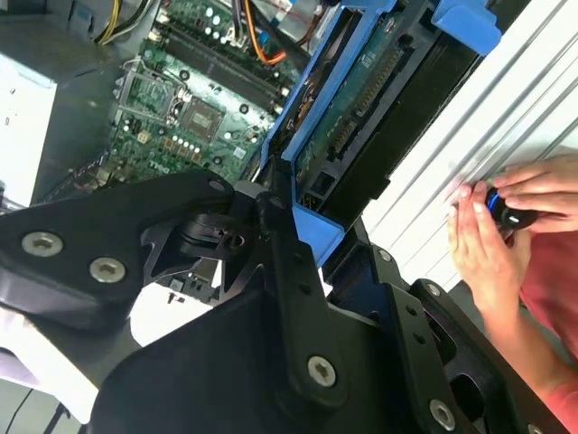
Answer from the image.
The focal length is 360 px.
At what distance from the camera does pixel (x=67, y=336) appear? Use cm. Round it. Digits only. 6
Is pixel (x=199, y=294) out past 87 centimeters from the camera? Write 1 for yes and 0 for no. 0
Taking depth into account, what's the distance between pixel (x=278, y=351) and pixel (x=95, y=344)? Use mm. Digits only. 33
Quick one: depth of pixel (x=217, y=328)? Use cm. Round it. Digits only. 7
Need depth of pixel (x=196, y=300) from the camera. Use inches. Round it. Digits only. 14
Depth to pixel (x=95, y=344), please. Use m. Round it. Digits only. 0.06
